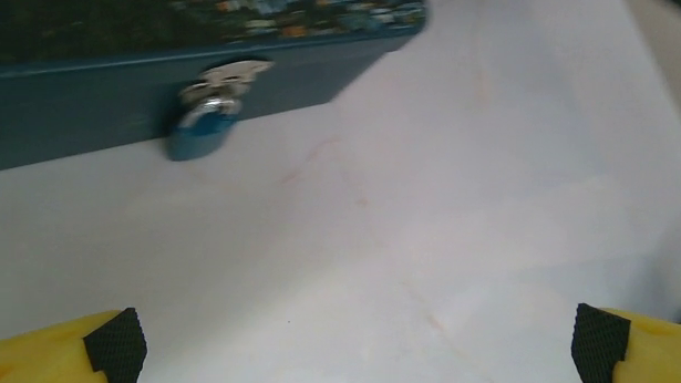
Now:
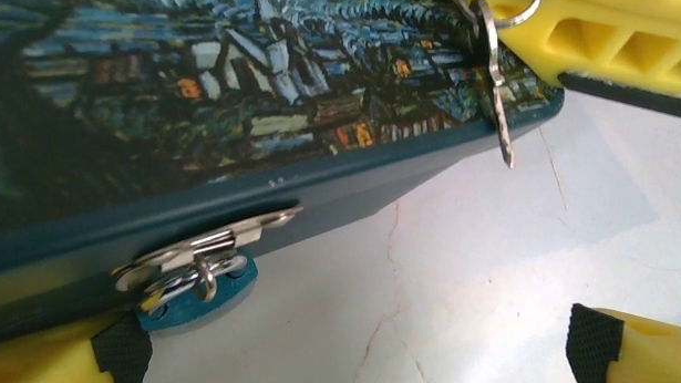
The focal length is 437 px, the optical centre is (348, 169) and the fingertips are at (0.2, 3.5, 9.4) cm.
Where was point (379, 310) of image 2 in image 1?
[321, 138]
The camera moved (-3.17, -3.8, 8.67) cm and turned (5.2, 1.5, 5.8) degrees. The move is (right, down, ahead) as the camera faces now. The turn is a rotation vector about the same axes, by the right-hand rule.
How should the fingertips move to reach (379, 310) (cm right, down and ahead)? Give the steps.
In image 1: (321, 138)
Lens distortion: small
Without the rotation = (321, 138) rotated by (-5.2, -1.5, -5.8) degrees = (309, 181)
Shift in y = 181 − 310 = -129 px
Pixels from centre = 181 − 169 = 12 px
Depth = (focal length × move down − pixels from centre × move ahead) ÷ shift = (437 × (-3.8) − 12 × 8.67) ÷ (-129) = (-1660.6 − 104.04) ÷ (-129) = -1764.64 ÷ (-129) = 13.7 cm
Right of the camera = (x − centre x) × depth ÷ focal length = (379 − 348) × 13.7 ÷ 437 = 1.0 cm
Down from the camera = (y − centre y) × depth ÷ focal length = (310 − 169) × 13.7 ÷ 437 = 4.4 cm
Offset = (right, down, depth) − fingertips = (1.0, 4.4, 13.7) − (0.2, 3.5, 9.4) = (0.8, 0.9, 4.3) cm
Is that point where the fingertips would close? no
